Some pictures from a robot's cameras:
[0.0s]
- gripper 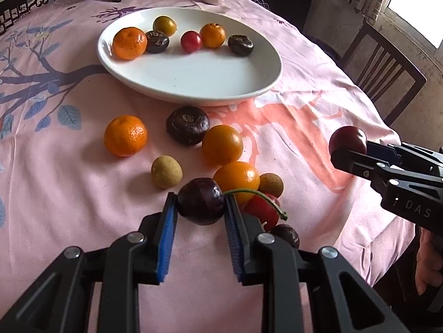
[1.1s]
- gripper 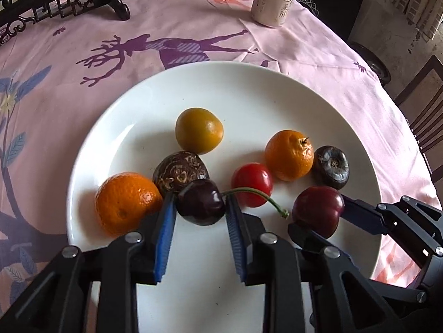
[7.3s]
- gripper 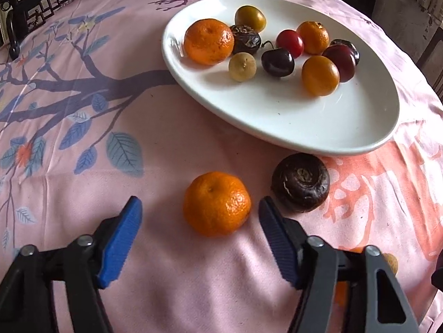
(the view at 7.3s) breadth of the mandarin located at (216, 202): 3.7cm
